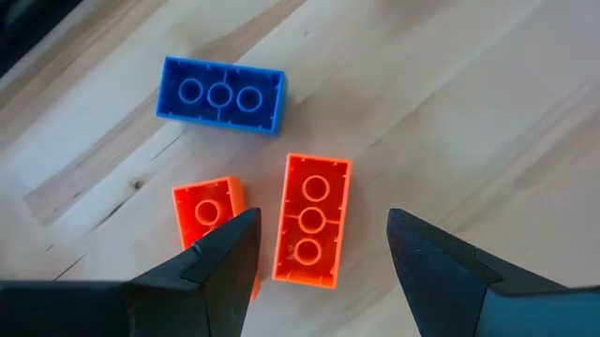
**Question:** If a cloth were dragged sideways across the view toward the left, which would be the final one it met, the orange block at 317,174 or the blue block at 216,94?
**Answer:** the blue block

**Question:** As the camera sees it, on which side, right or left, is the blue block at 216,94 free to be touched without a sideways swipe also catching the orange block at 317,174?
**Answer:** left

